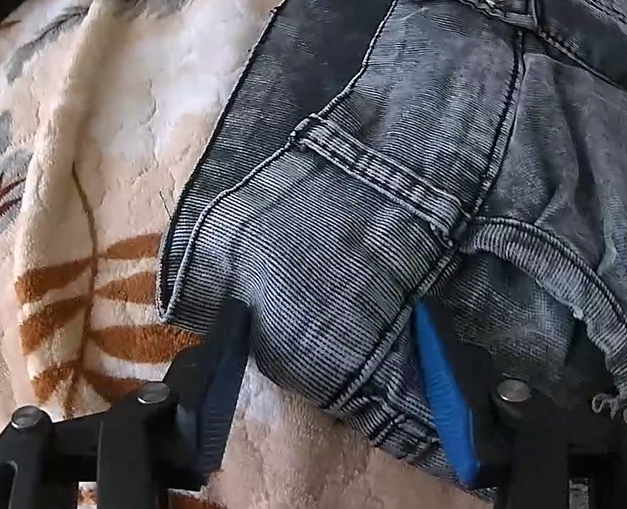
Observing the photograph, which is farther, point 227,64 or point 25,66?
point 25,66

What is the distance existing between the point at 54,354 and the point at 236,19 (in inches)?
6.34

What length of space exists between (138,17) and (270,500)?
236 millimetres

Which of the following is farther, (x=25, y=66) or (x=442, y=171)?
(x=25, y=66)

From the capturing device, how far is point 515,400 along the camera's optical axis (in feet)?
0.241

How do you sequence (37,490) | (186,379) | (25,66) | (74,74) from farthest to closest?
(25,66), (74,74), (186,379), (37,490)

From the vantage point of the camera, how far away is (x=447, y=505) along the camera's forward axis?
10.5 cm

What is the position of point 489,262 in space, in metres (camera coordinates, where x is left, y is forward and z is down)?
(-0.051, 0.119, 0.003)

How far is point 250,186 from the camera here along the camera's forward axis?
0.454ft

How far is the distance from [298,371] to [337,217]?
4.5 cm

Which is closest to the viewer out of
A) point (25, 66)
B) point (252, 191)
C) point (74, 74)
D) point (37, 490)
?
point (37, 490)

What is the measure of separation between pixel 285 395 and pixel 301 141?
0.082 m

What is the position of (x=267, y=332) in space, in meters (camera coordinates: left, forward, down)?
(0.012, 0.115, 0.021)

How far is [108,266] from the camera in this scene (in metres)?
0.139

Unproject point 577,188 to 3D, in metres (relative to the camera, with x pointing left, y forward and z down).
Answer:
(-0.085, 0.120, -0.019)

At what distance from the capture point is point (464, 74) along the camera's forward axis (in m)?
0.147

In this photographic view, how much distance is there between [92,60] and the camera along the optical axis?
173 mm

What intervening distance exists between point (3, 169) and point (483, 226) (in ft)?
0.657

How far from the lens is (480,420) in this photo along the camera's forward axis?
72mm

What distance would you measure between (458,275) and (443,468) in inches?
2.18

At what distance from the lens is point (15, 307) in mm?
137

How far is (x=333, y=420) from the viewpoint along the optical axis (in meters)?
0.117

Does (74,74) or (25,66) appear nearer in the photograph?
(74,74)
